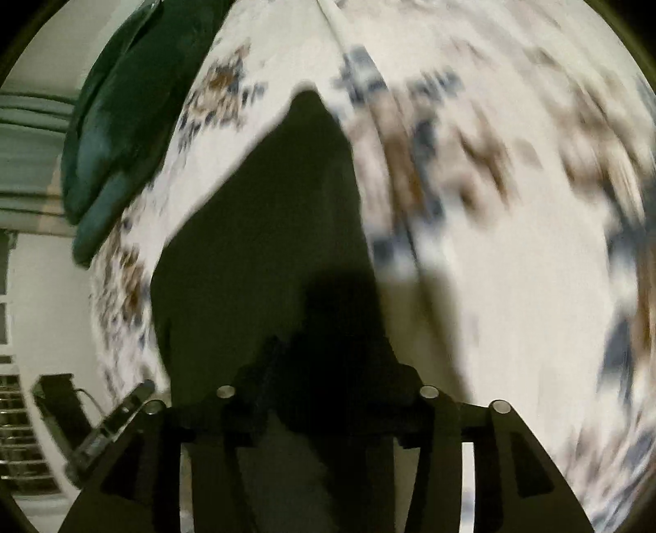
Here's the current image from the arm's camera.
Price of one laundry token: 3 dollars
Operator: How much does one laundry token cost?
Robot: One laundry token costs 3 dollars.
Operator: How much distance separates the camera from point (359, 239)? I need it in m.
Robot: 0.15
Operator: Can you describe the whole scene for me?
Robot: A black gripper reaches over a pale bed cover printed with blue and brown flowers, where a dark piece of cloth is lying. A dark green cushion or pillow sits at the upper left, with greenish hanging fabric and a pale wall or floor beyond it. Parts of the view look blurred, and the edges of the image are dark and curved.
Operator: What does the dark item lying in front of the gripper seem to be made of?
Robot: It seems to be made of soft woven or knitted fabric.
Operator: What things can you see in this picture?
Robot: I can see a dark piece of cloth, a floral bed cover, a dark green cushion or pillow, a greenish curtain-like fabric and black gripper parts.
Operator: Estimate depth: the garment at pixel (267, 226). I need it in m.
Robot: 0.18
